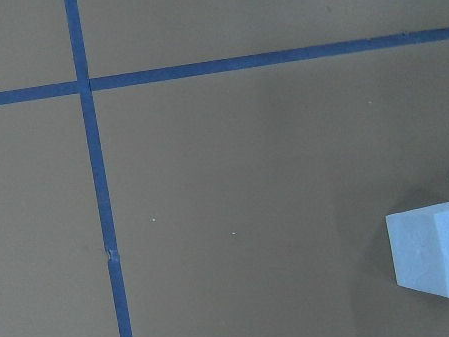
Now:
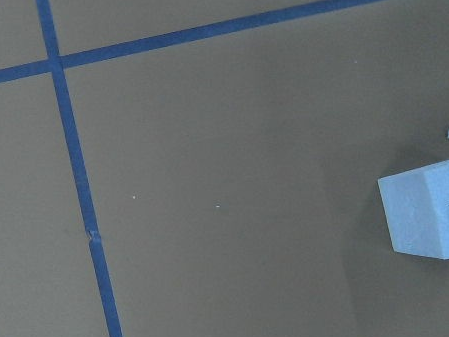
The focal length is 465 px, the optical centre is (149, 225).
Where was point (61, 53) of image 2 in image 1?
[90, 76]
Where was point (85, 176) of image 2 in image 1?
[107, 196]
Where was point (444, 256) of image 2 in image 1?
[448, 294]
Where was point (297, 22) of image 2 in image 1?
[318, 61]
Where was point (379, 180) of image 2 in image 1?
[387, 217]
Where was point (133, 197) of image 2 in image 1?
[152, 219]
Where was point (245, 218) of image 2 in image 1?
[259, 245]
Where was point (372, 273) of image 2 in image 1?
[376, 304]
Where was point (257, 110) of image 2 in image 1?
[276, 143]
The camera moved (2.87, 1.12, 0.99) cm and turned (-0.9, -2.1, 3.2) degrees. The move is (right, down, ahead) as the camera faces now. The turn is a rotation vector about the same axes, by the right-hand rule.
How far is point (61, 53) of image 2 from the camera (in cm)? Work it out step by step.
Same point in image 1: (90, 76)
Lens distortion: small
Corrected for the turn = (90, 76) rotated by (0.9, 2.1, -3.2) degrees = (99, 72)
Disparity in x = 99 − 61 = 38 px
Pixels from centre = 99 − 149 = -50 px
Depth = (focal length × move right − pixels from centre × move ahead) / disparity = (465 × 2.87 − (-50) × 0.99) / 38 = (1334.55 − (-49.5)) / 38 = 1384.05 / 38 = 36.4 cm
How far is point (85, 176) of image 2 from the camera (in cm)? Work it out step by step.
Same point in image 1: (107, 196)
Lens distortion: small
Corrected for the turn = (107, 196) rotated by (0.9, 2.1, -3.2) degrees = (122, 191)
Disparity in x = 122 − 85 = 37 px
Pixels from centre = 122 − 149 = -27 px
Depth = (focal length × move right − pixels from centre × move ahead) / disparity = (465 × 2.87 − (-27) × 0.99) / 37 = (1334.55 − (-26.73)) / 37 = 1361.28 / 37 = 36.8 cm
